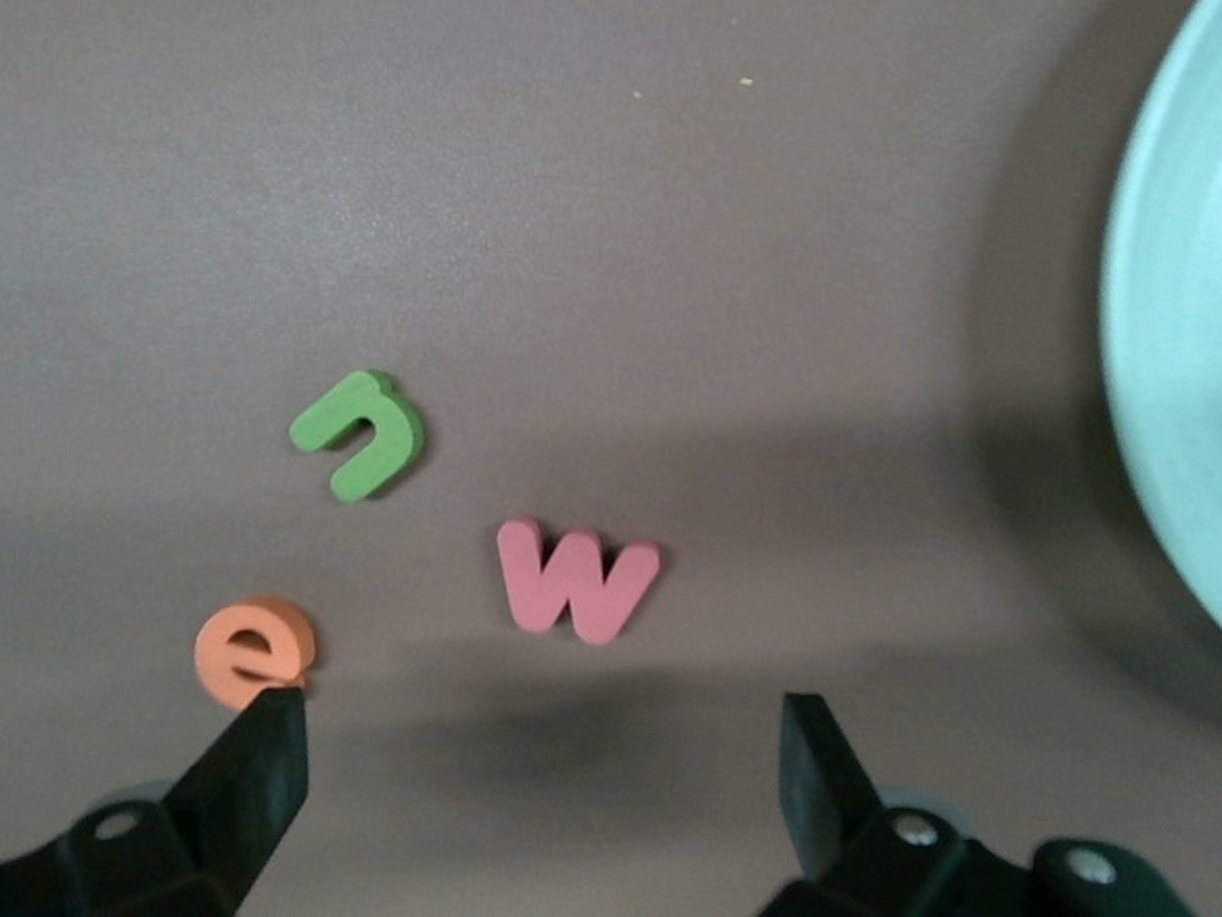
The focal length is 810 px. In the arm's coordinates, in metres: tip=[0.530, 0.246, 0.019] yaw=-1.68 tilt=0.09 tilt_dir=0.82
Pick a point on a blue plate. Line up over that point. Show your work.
Blue plate: pixel (1187, 241)
Going straight down, the gripper lands at: (564, 666)
Offset right in the picture: about 0.130 m
Offset up in the picture: about 0.095 m
Picture right, in the arm's axes = (cos(yaw), sin(yaw)) = (cos(-1.68), sin(-1.68)) = (-0.109, -0.994)
Picture up, in the arm's axes = (-sin(yaw), cos(yaw)) = (0.994, -0.109)
Move = offset right * picture right + offset up * picture up = 0.130 * (-0.109, -0.994) + 0.095 * (0.994, -0.109) = (0.080, -0.140) m
Target = tip + move = (0.530, 0.246) + (0.080, -0.140) = (0.610, 0.106) m
Length of the move = sqrt(0.080^2 + (-0.140)^2) = 0.161 m
Lined up before moving (within 0.02 m)? 0.161 >= 0.02, so no
